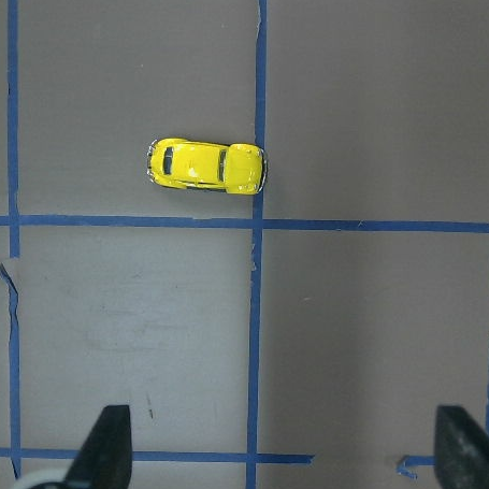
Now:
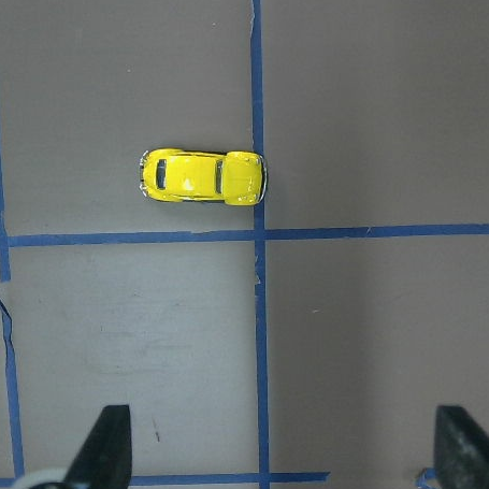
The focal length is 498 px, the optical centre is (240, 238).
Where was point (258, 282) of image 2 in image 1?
[254, 268]
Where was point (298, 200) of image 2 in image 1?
[294, 192]
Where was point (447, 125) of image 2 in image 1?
[436, 128]
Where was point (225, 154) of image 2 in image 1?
[228, 145]
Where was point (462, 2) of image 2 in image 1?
[453, 17]
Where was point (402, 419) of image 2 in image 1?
[386, 406]
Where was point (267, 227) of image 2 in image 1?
[264, 216]
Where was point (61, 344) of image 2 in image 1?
[64, 320]
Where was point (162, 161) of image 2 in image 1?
[170, 149]
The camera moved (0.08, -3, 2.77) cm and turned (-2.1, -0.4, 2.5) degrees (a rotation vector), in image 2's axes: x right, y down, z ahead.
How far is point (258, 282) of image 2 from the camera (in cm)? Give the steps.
In image 1: (254, 268)
Lens distortion: small
Without the rotation = (254, 268) rotated by (2.1, 0.4, -2.5) degrees = (258, 249)
Parallax in y = 249 − 282 = -33 px
Pixels from centre = 249 − 238 = 11 px
Depth = (focal length × move down − pixels from centre × move ahead) / parallax = (498 × (-3) − 11 × 2.77) / (-33) = (-1494 − 30.47) / (-33) = -1524.47 / (-33) = 46.2 cm
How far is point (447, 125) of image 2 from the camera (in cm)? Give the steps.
In image 1: (436, 128)
Lens distortion: small
Without the rotation = (436, 128) rotated by (2.1, 0.4, -2.5) degrees = (436, 100)
Parallax in y = 100 − 125 = -25 px
Pixels from centre = 100 − 238 = -138 px
Depth = (focal length × move down − pixels from centre × move ahead) / parallax = (498 × (-3) − (-138) × 2.77) / (-25) = (-1494 − (-382.26)) / (-25) = -1111.74 / (-25) = 44.5 cm
